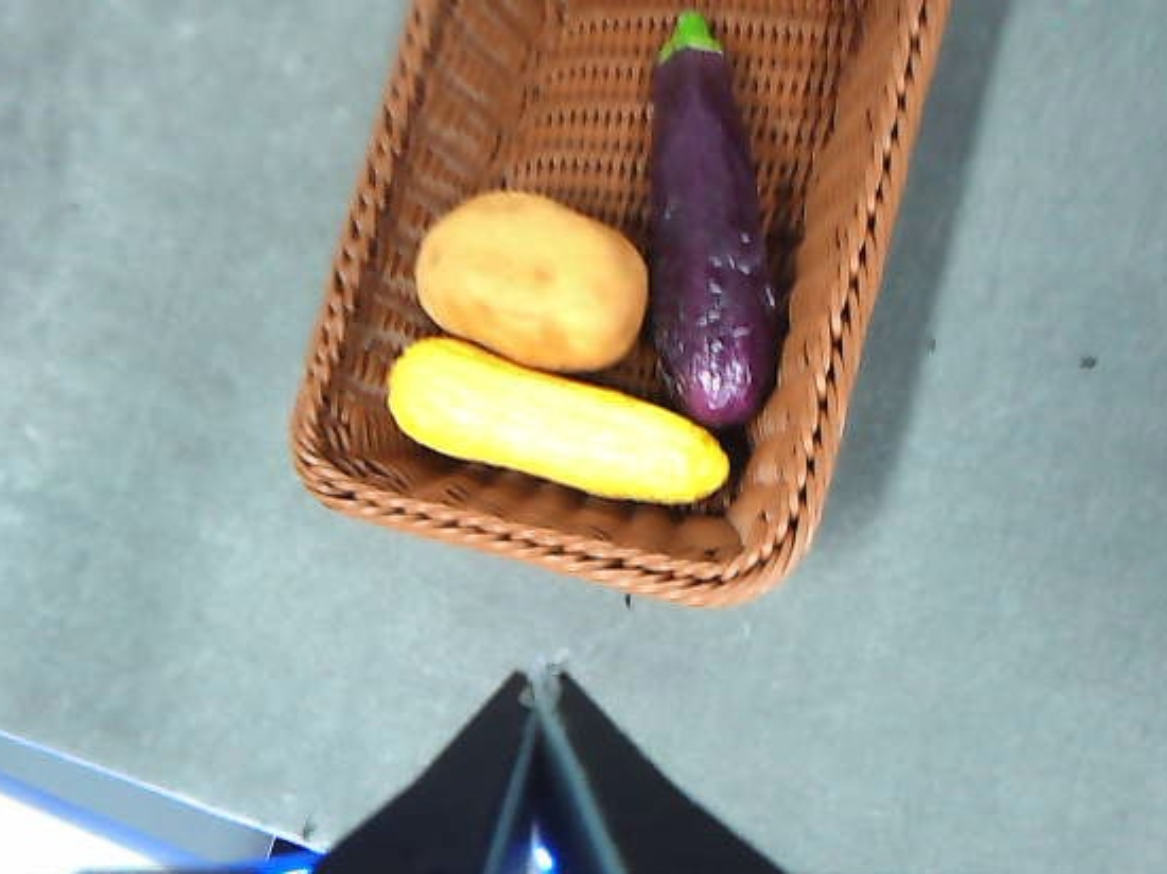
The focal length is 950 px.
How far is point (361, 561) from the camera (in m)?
0.409
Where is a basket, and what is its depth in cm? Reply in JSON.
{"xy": [493, 497], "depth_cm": 35.0}
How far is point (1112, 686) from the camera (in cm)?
32.8
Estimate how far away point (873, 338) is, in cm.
36.6
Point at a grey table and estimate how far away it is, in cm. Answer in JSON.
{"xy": [90, 319], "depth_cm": 46.4}
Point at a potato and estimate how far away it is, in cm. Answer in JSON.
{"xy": [531, 278], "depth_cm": 32.9}
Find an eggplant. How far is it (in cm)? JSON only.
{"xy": [711, 234], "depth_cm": 33.3}
